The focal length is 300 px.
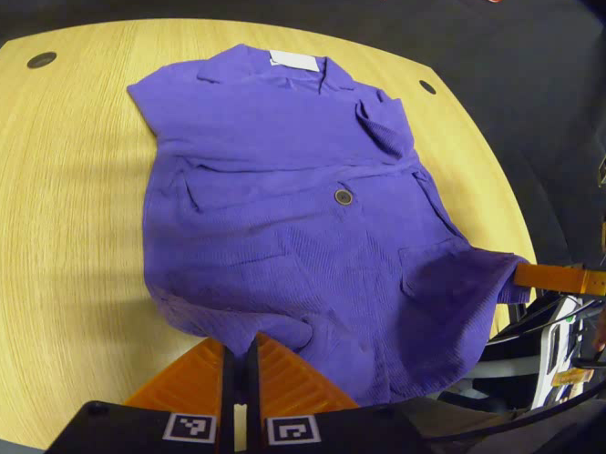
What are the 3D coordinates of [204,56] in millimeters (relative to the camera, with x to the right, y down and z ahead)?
(-154, -339, 405)

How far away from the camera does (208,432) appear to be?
6.0cm

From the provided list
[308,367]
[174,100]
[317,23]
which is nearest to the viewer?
[308,367]

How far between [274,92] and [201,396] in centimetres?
44.7

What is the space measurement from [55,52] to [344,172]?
1.912ft

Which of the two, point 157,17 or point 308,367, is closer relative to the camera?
point 308,367

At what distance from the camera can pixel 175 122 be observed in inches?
12.76

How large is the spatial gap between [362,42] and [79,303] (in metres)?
0.833

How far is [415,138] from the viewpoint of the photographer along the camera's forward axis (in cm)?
51.3

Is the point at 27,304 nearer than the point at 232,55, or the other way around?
the point at 27,304

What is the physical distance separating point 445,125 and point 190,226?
619 mm

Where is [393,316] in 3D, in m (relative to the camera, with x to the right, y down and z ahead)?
(0.110, 0.117, 0.318)

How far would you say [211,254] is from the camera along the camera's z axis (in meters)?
0.275

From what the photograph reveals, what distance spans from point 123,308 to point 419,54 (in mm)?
911

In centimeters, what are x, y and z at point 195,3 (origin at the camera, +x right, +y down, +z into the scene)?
(-18.1, -52.0, 39.1)

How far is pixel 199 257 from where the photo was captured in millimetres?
269

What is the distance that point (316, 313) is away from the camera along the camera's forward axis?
11.11 inches

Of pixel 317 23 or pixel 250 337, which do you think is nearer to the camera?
pixel 250 337

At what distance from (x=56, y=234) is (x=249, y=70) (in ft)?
1.296

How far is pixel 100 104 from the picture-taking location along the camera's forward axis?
0.296m

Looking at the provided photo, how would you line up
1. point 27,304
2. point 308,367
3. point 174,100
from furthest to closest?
point 174,100
point 27,304
point 308,367

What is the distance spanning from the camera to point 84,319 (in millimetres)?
205

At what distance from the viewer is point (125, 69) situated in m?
0.335
